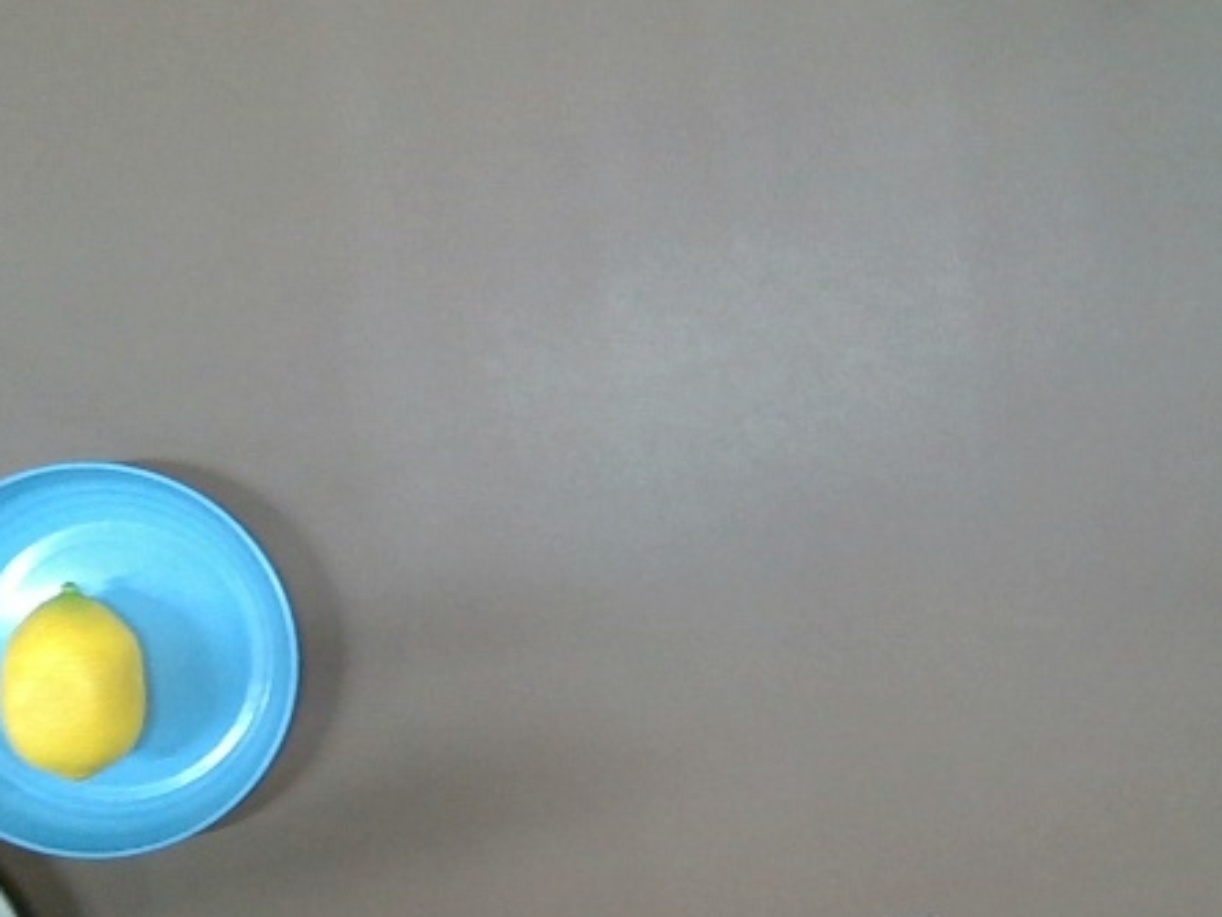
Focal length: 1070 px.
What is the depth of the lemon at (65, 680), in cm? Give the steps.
True size ≈ 7.5 cm
Edge pixels: (17, 632), (131, 746)
Size in the image = √((131 − 17)² + (746 − 632)²) = 161 px
Depth = focal length × true size ÷ size in the image = 1070 × 7.5 ÷ 161 = 49.8 cm
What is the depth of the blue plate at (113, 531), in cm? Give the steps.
True size ≈ 19.8 cm
Edge pixels: (90, 465), (90, 857)
Size in the image = 857 − 465 = 392 px
Depth = focal length × true size ÷ size in the image = 1070 × 19.8 ÷ 392 = 54.0 cm
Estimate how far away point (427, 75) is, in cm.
54.6
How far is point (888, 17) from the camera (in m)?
0.563
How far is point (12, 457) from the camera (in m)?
0.542
